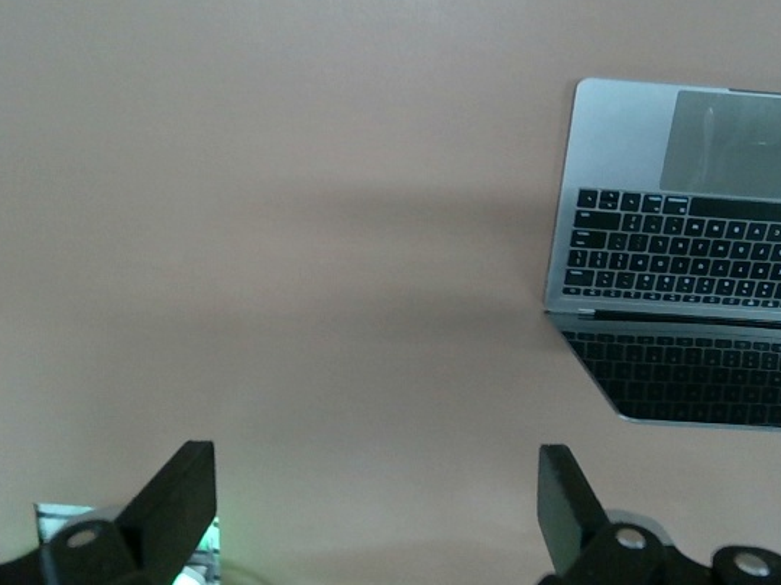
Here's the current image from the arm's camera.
Q1. Must the jaws be moved left so they line up with the laptop? (yes/no)
A1. no

Q2. I need the approach-axis distance from the fingertips to the laptop. [cm] Reply in plain English.
A2. 34.7 cm along the approach axis.

